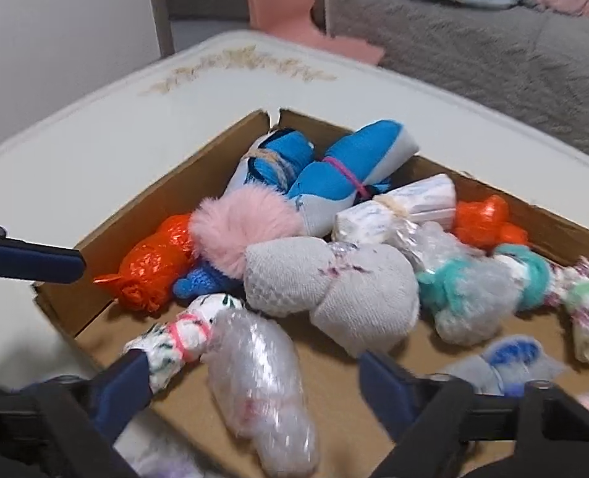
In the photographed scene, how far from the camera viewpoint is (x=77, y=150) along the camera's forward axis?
14.60 inches

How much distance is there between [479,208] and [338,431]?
139 mm

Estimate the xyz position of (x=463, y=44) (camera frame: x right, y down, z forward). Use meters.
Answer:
(0.368, -0.419, 0.892)

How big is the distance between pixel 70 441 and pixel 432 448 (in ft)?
0.198

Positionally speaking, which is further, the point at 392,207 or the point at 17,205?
the point at 17,205

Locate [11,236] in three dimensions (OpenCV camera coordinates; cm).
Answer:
(-20.9, -0.4, 29.8)

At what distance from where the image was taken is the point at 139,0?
3.815ft

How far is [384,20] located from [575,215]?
2.700 feet

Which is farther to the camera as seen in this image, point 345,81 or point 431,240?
point 345,81

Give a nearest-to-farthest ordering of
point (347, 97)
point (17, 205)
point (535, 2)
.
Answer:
point (17, 205) < point (347, 97) < point (535, 2)

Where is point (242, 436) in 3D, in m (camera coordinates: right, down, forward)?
(-0.021, 0.082, 0.181)

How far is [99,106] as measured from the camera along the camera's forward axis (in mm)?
424

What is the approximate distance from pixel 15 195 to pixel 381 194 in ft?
0.939

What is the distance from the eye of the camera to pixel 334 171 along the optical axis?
0.265 meters

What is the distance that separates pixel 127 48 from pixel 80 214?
1090 mm

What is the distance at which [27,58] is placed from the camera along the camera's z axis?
38.37 inches

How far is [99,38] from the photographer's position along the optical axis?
3.657 feet

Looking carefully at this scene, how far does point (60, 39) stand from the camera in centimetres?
102.3

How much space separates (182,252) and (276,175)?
0.238 feet

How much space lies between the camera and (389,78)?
17.49 inches

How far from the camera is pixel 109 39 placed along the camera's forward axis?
44.98 inches

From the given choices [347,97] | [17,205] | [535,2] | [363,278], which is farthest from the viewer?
[535,2]

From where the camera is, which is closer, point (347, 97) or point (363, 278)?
point (363, 278)
